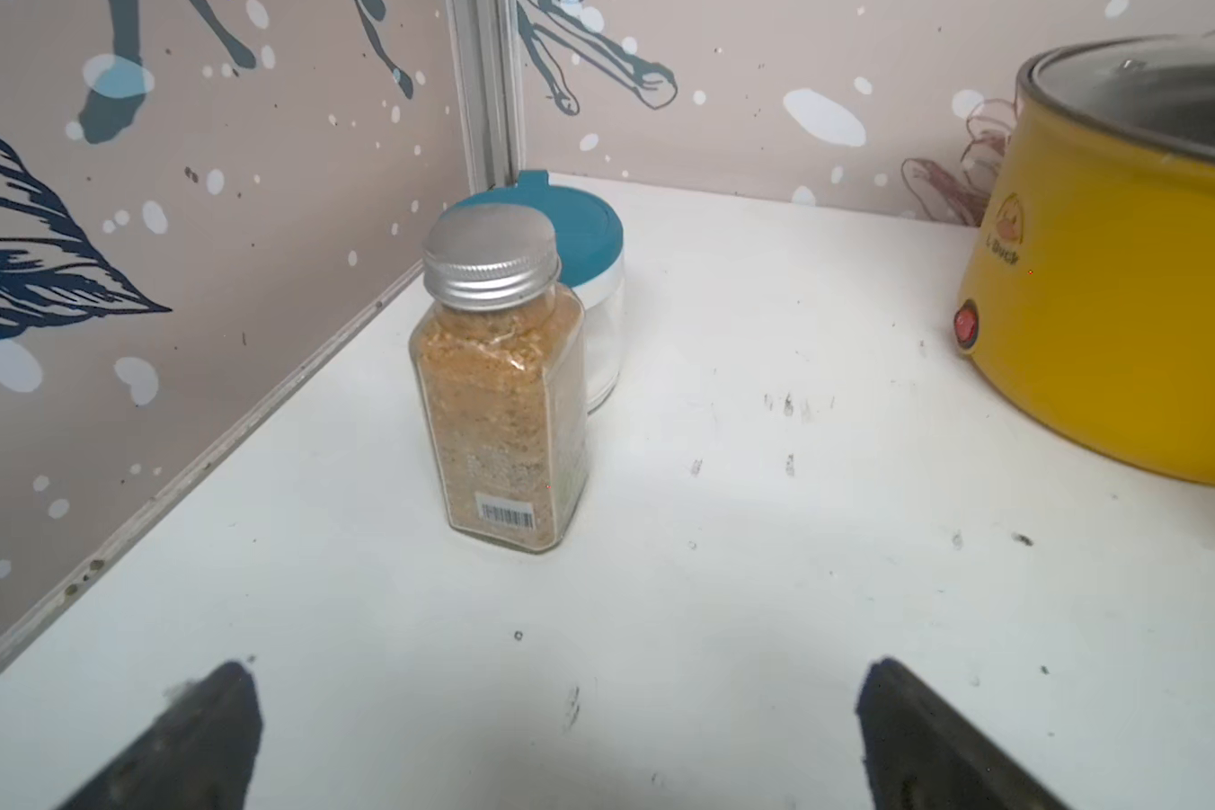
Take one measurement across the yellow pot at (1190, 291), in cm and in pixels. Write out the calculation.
True size ≈ 16.1 cm
Opposite edges: (1187, 42), (1187, 479)
Apparent size = 479 - 42 = 437 px
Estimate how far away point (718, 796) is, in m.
0.170
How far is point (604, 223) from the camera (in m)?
0.265
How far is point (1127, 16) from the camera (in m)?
0.365
